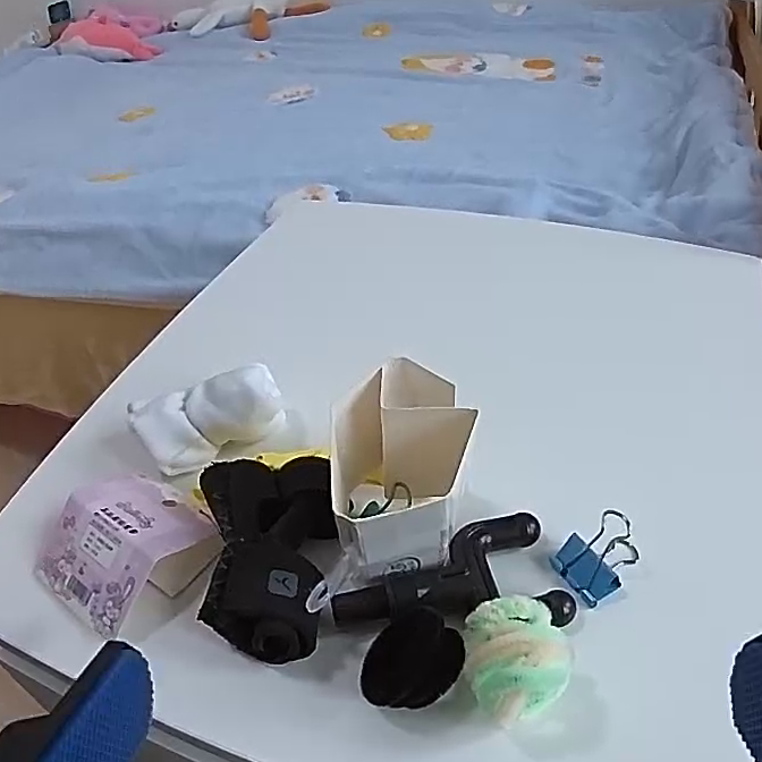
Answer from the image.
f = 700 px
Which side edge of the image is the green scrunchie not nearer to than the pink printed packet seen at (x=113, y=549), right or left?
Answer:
Left.
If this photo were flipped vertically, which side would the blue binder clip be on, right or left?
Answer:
Right.
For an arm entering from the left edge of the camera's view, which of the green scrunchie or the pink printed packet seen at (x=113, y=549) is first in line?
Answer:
The pink printed packet.
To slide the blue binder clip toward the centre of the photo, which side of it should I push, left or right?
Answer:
Right.
